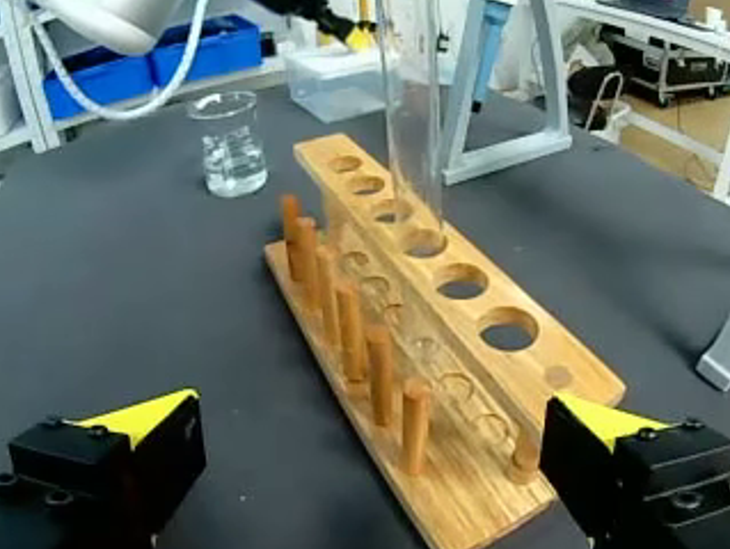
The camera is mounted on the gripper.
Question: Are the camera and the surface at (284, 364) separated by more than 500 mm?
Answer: No

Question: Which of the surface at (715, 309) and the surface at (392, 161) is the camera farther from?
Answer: The surface at (715, 309)

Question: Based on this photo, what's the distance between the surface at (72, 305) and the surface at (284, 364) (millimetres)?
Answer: Roughly 186 mm

